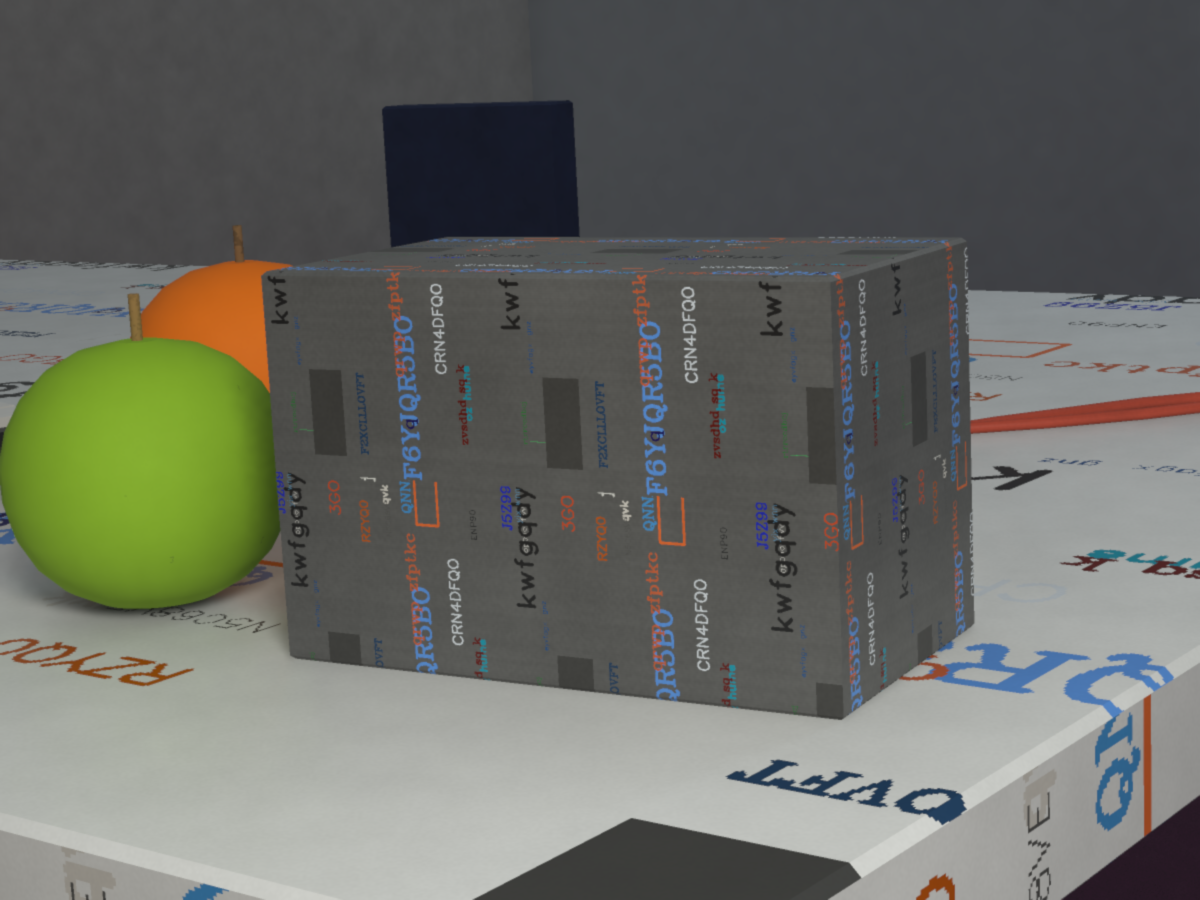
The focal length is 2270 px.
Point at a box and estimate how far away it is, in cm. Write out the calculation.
Location: (628, 462)
Opposite edges: (277, 478), (971, 478)
Size in pixels = 971 − 277 = 694 px
True size ≈ 13.6 cm
Depth = focal length × true size / size in pixels = 2270 × 13.6 / 694 = 44.5 cm
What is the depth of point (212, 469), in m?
0.476
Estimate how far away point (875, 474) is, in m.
0.403
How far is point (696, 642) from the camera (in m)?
0.407
